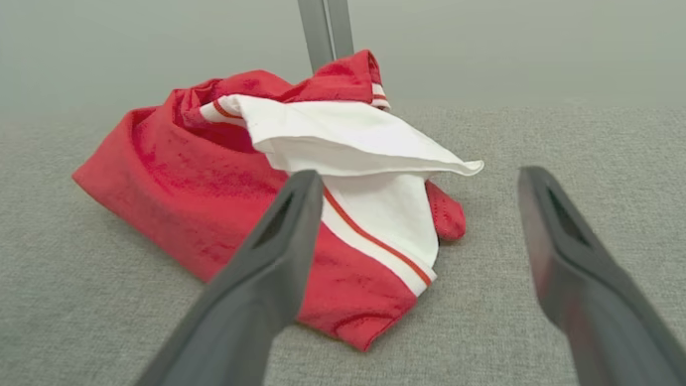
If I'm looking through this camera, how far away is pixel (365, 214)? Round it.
0.26 meters
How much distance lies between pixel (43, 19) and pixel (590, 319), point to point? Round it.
0.99 meters
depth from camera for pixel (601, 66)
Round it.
0.69 meters
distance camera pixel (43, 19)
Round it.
0.85 meters
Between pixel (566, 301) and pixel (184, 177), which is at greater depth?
Pixel (184, 177)
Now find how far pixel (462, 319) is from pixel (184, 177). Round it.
0.16 meters
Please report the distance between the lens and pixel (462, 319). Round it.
0.23 meters
